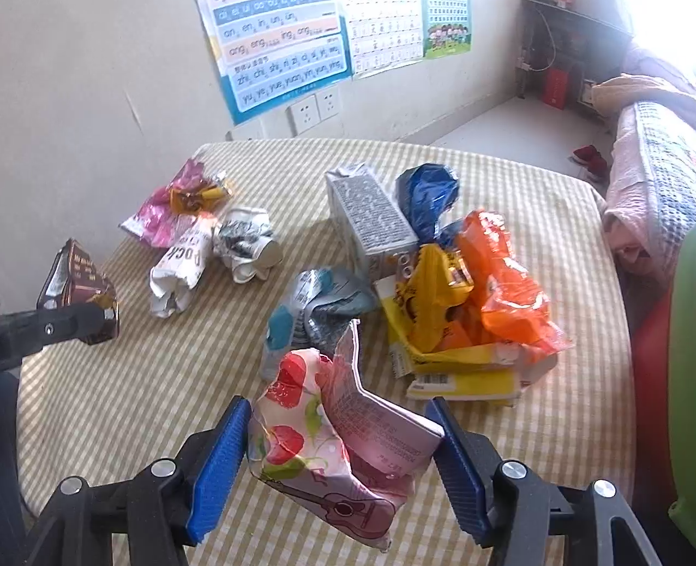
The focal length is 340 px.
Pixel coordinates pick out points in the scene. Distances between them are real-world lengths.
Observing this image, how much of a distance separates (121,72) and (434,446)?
0.708 m

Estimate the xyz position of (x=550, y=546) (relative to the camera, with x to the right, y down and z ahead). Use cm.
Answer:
(12.2, 14.8, 12.3)

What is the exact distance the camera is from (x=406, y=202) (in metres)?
0.248

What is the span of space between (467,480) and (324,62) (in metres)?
0.938

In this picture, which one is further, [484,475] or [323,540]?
[323,540]

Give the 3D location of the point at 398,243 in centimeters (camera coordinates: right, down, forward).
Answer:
(3.2, -2.5, 21.3)

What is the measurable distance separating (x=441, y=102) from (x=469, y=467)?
1.459m

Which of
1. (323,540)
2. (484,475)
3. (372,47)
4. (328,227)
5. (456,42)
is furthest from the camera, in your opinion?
(456,42)

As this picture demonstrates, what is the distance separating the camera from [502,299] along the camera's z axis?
148mm

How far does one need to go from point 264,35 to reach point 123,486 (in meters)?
0.825

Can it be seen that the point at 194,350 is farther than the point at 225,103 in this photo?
No

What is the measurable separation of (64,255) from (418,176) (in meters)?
0.275

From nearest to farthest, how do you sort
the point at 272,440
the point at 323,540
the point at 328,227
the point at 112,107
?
1. the point at 272,440
2. the point at 323,540
3. the point at 328,227
4. the point at 112,107

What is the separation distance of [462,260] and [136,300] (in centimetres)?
28.9

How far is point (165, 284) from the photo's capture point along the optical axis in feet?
0.789

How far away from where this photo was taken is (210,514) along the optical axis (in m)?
0.065

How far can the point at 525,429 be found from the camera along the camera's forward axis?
0.570ft

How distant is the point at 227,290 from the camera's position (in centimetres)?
27.4

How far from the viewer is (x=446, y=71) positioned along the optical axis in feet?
3.766

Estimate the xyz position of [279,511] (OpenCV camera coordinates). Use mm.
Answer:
(-39, 131, 158)

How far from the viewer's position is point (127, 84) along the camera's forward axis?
0.445 meters

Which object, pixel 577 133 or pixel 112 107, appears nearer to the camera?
pixel 112 107

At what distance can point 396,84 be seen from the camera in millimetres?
992
